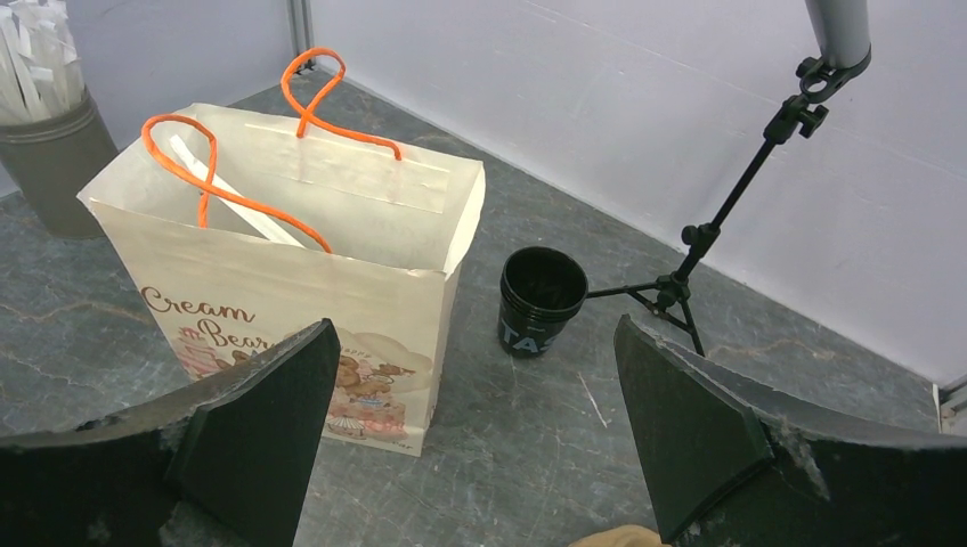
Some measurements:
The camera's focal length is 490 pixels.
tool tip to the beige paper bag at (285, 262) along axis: 10 centimeters
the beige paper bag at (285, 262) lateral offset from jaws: 11 centimeters to the left
